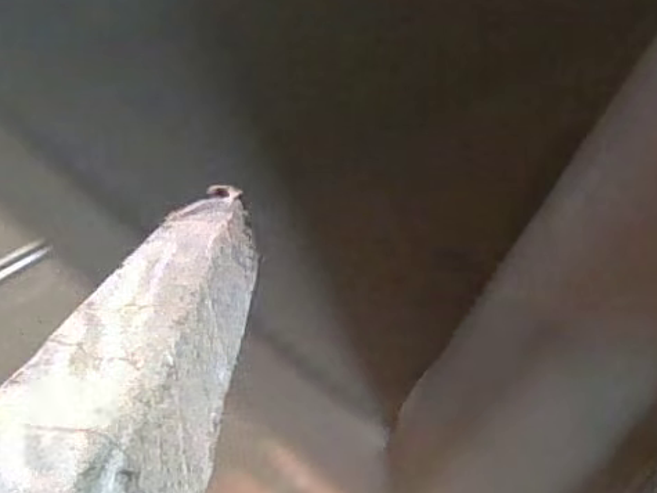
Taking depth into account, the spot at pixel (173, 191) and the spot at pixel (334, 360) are 6 centimetres apart.
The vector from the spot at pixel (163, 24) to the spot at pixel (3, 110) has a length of 5 centimetres.
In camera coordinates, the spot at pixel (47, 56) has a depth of 25 centimetres.
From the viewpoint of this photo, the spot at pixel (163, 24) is 26 centimetres away.
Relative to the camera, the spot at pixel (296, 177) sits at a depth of 23 centimetres.
